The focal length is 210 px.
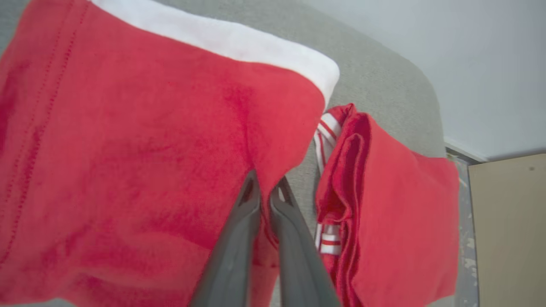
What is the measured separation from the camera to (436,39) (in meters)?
0.41

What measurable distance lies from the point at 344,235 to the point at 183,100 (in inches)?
6.13

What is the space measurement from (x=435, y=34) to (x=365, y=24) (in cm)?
14.3

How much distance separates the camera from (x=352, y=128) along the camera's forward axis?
0.18 m

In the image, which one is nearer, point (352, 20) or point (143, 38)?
point (143, 38)

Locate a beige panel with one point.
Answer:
[508,230]

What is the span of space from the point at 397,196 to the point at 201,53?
0.20m

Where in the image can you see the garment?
(149,149)

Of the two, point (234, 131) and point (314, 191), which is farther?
point (314, 191)

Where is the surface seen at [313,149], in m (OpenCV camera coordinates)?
(0.036, -0.018, 0.184)

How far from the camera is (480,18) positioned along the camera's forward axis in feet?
1.15

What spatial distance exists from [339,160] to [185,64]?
14.1 centimetres

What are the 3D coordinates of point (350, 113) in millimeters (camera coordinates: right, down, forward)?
(70, -51, 184)

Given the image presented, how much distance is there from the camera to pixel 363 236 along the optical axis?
157 mm

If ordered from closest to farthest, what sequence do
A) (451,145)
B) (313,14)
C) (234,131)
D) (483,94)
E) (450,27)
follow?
(234,131)
(313,14)
(450,27)
(483,94)
(451,145)

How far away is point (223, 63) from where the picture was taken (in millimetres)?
160

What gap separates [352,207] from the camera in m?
0.16

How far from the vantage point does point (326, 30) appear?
235 millimetres

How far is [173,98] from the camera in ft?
0.47
